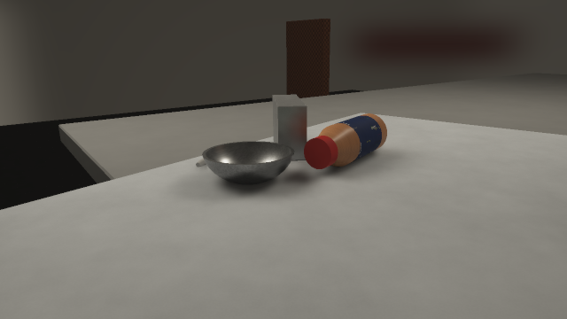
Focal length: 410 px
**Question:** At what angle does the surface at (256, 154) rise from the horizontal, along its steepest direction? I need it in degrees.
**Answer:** 54

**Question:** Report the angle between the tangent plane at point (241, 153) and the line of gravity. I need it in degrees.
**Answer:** 34

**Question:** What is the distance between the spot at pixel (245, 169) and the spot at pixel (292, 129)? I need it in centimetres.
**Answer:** 10.6

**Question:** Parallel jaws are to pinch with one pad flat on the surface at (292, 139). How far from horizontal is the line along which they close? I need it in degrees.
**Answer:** 0

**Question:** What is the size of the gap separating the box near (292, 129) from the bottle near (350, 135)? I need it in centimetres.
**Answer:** 1.5

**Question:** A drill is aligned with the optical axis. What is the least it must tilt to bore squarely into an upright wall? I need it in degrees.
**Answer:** 16

